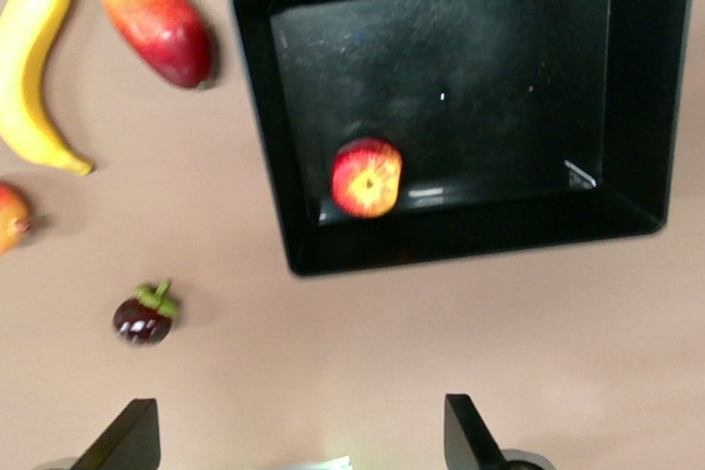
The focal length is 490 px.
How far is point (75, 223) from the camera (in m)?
0.528
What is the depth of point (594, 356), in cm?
57.3
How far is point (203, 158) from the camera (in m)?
0.495
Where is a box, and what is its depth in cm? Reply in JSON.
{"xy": [468, 70], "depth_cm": 45.0}
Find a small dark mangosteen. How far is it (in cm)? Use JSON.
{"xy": [143, 316], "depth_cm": 51.8}
